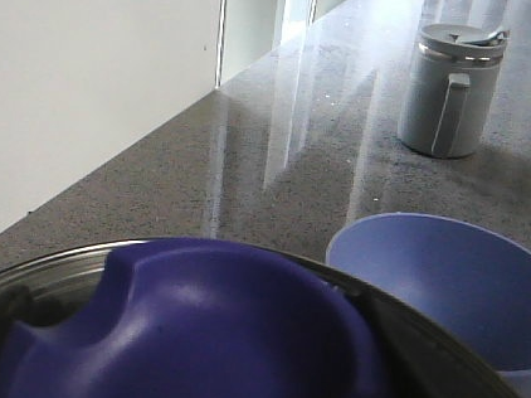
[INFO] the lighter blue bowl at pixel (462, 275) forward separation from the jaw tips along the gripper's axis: 0.288 m
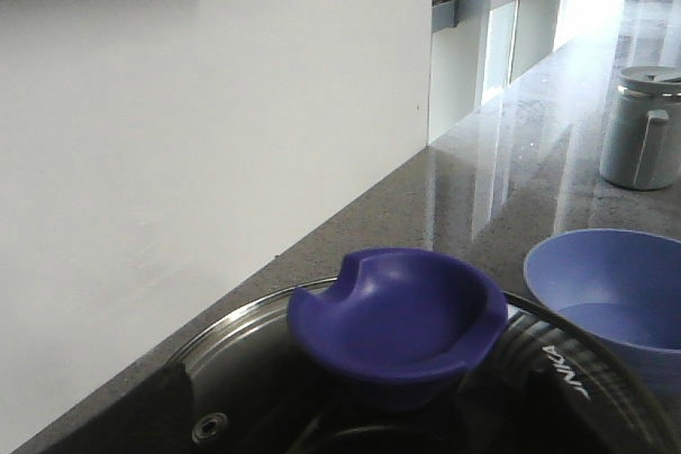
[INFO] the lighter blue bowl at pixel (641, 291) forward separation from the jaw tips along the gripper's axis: 0.305 m
